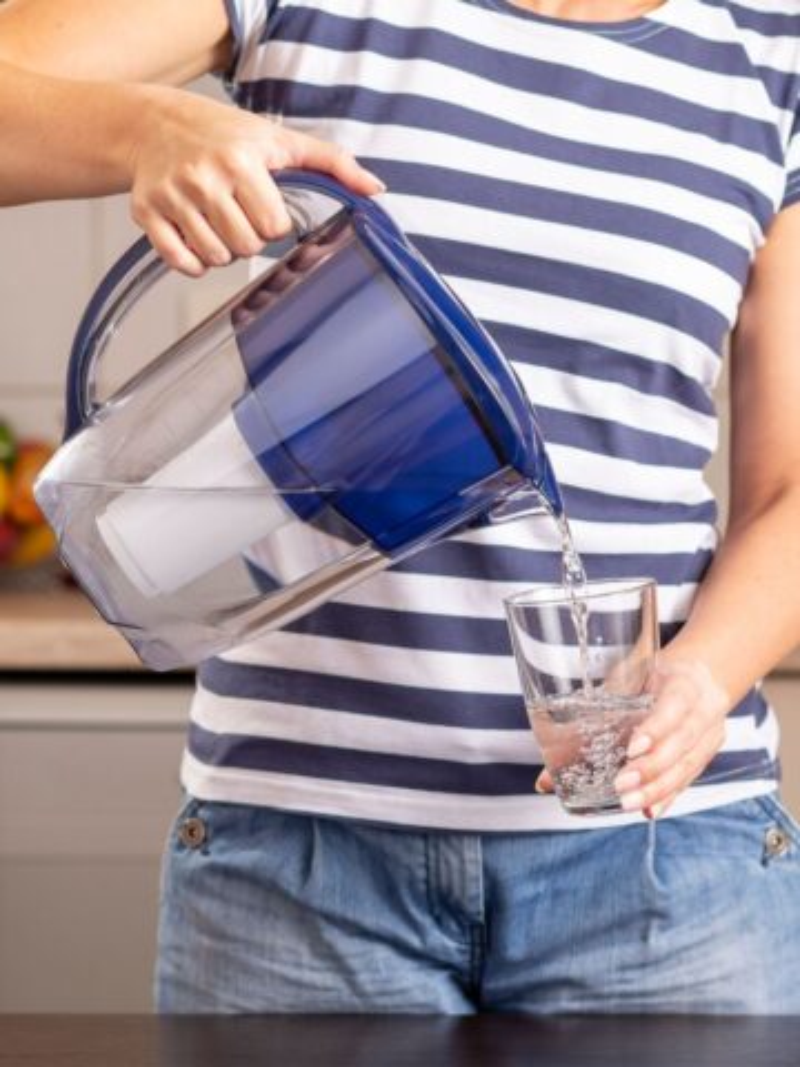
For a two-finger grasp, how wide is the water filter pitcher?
Around 0.8 ft
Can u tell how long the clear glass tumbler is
Around 0.4 ft
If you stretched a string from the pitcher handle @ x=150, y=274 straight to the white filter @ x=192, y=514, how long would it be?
Around 0.4 ft
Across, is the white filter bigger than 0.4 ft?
No
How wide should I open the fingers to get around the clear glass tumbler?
Around 0.2 ft
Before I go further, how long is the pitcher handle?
Around 0.6 ft
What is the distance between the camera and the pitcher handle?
Around 5.8 ft
